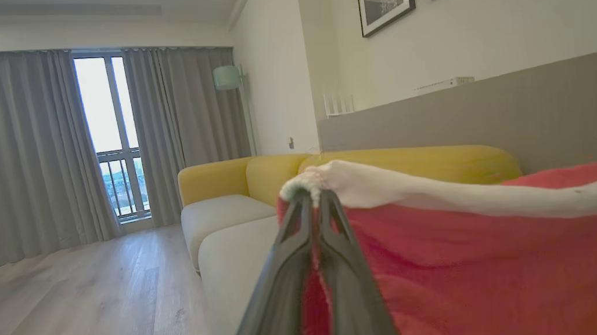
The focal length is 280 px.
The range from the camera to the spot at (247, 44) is 3.09 metres.
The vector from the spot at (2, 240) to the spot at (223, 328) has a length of 3.34 metres.
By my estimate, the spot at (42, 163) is 2.92 metres from the camera.
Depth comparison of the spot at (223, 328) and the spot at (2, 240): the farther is the spot at (2, 240).
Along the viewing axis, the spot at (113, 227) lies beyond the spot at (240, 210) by 1.25 metres.
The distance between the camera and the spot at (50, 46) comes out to 2.86 metres.
